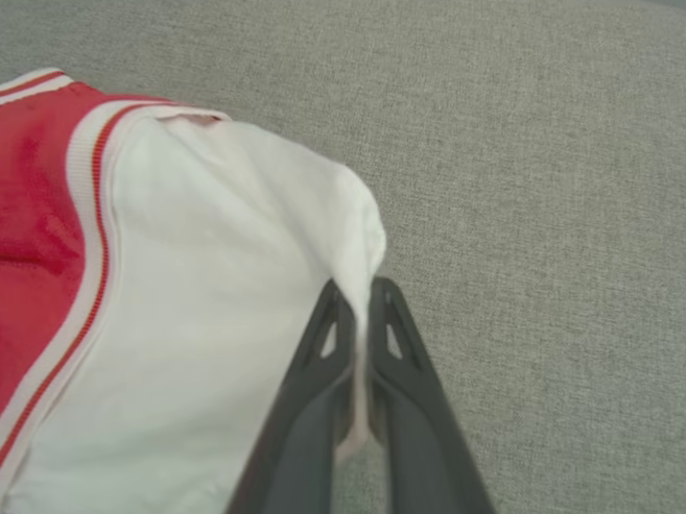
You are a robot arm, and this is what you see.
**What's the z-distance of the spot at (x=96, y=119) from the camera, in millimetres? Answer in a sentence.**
From where the picture was taken, the spot at (x=96, y=119) is about 152 mm away.

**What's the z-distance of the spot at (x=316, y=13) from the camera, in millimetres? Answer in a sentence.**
From where the picture was taken, the spot at (x=316, y=13) is about 253 mm away.

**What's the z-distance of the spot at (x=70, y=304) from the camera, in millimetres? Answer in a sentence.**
From where the picture was taken, the spot at (x=70, y=304) is about 164 mm away.

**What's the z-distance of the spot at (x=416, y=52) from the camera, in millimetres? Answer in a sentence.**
From where the picture was taken, the spot at (x=416, y=52) is about 244 mm away.

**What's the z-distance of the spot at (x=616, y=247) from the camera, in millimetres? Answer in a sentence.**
From where the picture was taken, the spot at (x=616, y=247) is about 207 mm away.

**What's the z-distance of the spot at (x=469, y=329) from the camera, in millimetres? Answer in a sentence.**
From where the picture was taken, the spot at (x=469, y=329) is about 189 mm away.

